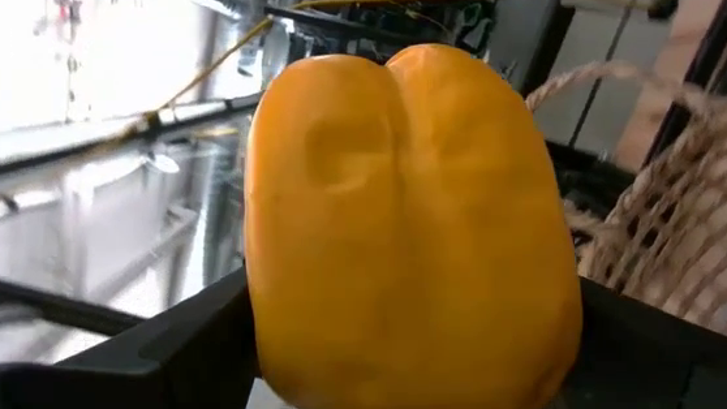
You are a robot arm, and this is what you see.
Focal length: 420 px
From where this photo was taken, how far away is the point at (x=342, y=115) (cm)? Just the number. 7.7
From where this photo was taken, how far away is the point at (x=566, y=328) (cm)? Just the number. 7.5
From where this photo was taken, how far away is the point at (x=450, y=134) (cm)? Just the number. 7.7
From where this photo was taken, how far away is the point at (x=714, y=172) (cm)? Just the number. 32.8
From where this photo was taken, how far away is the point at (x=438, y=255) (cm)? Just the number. 7.4
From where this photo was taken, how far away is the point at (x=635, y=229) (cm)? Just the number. 35.3
